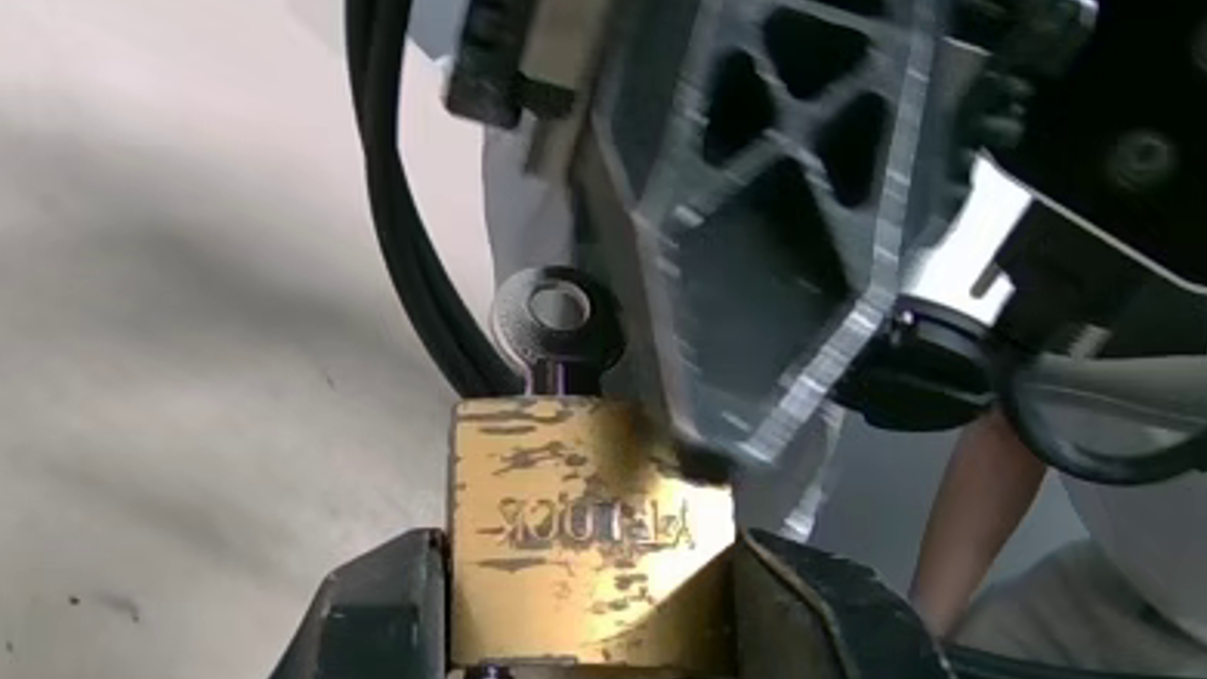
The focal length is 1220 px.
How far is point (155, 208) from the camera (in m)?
0.317
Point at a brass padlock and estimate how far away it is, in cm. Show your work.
Pixel: (588, 569)
Endpoints: (452, 546), (726, 546)
Size in the image = 726 - 452 = 274 px
Physical size ≈ 2.2 cm
Distance from the camera = focal length × physical size / size in the image = 1220 × 2.2 / 274 = 9.8 cm
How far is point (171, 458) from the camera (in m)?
0.256
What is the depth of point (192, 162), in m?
0.351
